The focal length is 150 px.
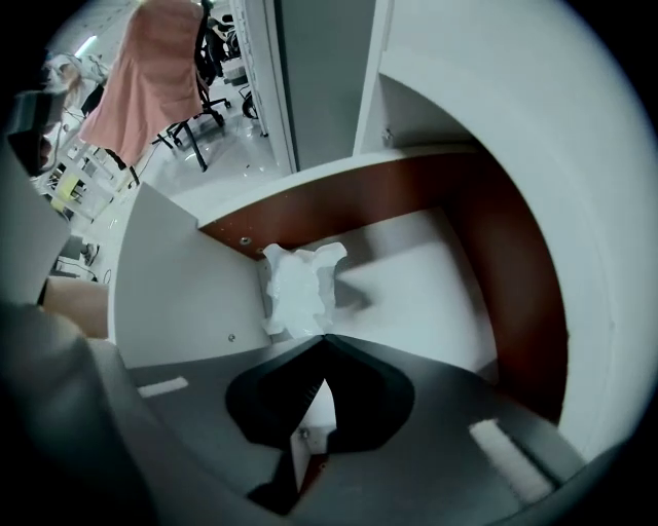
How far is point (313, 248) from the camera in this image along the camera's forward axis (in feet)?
0.629

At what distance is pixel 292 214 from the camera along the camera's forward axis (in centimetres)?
13.1

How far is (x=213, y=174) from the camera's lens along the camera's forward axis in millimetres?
666

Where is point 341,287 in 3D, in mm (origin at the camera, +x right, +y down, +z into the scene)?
(17, 30, 183)

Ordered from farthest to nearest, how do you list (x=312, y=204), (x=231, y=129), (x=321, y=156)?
(x=231, y=129)
(x=321, y=156)
(x=312, y=204)

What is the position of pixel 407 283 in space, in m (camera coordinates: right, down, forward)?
(0.097, 0.026, 0.176)

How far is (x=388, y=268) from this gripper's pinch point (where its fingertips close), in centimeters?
11.9

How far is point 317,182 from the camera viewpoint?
0.106 m

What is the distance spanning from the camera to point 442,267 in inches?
6.88

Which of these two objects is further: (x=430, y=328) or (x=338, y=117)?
(x=338, y=117)

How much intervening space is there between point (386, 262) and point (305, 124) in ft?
1.380

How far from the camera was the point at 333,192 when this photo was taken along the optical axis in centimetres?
12.1

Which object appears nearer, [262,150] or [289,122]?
[289,122]

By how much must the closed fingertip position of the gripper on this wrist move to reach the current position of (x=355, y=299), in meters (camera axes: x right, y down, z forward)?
(0.040, -0.009, 0.072)

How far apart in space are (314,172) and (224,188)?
30.37 inches

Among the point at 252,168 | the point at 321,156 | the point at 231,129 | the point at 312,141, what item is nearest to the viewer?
the point at 312,141

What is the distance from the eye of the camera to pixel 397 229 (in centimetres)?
18.8

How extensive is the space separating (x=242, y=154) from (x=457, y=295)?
1056mm

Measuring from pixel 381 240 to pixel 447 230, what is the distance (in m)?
0.099

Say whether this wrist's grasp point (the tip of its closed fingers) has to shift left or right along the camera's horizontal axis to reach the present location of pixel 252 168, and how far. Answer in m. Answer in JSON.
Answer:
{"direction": "left", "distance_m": 0.363}

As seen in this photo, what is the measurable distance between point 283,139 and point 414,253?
0.443 metres

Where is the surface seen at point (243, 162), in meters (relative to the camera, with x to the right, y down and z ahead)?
(-0.441, -0.523, 0.685)

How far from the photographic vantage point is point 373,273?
7.18 inches

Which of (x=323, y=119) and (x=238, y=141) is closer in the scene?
(x=323, y=119)

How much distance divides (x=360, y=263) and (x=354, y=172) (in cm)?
10.8

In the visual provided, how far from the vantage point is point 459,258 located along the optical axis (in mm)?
174

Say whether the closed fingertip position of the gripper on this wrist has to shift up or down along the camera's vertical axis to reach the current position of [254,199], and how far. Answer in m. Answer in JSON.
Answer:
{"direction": "up", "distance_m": 0.099}
